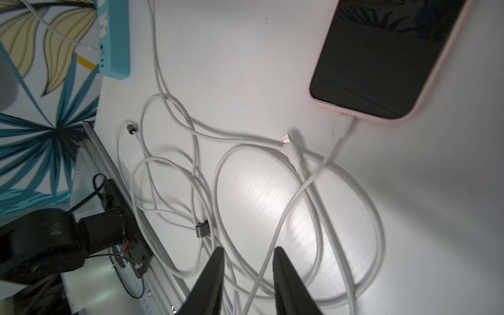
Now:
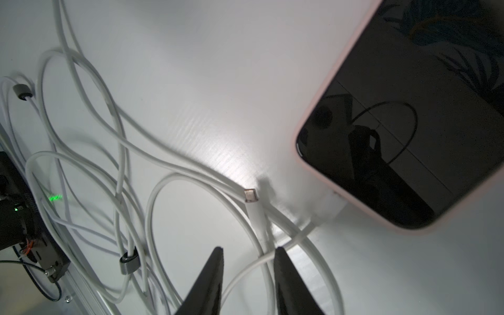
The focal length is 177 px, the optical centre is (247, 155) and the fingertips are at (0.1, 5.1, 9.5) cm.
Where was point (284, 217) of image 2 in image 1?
[314, 153]
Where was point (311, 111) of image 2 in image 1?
[316, 65]
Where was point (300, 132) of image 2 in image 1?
[310, 83]
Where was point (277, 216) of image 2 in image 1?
[309, 153]
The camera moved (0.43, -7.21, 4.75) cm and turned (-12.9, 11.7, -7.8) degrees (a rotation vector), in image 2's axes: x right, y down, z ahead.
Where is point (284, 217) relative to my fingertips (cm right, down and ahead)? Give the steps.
Match in image 1: (314, 153)
Lens distortion: small
Corrected for the turn = (314, 153) rotated by (12.9, -11.7, 7.8) degrees = (278, 120)
Parallax in y = 120 - 217 = -97 px
Pixels from centre = 120 - 155 = -35 px
Depth = (focal length · move down - pixels from centre · move ahead) / parallax = (177 · (-7.21) - (-35) · 4.75) / (-97) = (-1276.17 - (-166.25)) / (-97) = -1109.92 / (-97) = 11.4 cm
Right of the camera ≈ 2.3 cm
Down from the camera ≈ 3.7 cm
Offset = (right, down, depth) - fingertips = (2.3, 3.7, 11.4) - (0.1, 5.1, 9.5) = (2.2, -1.4, 1.9) cm
If I closed now, would that point be between the fingertips? no
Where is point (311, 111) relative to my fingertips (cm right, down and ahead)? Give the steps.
Match in image 1: (316, 65)
Lens distortion: small, but non-square pixels can throw off triangulation
Estimated depth ≈ 9.3 cm
Right of the camera ≈ 3.3 cm
Down from the camera ≈ -2.1 cm
Offset = (right, down, depth) - fingertips = (3.3, -2.1, 9.3) - (0.1, 5.1, 9.5) = (3.2, -7.2, -0.2) cm
If I closed now, would that point be between the fingertips? no
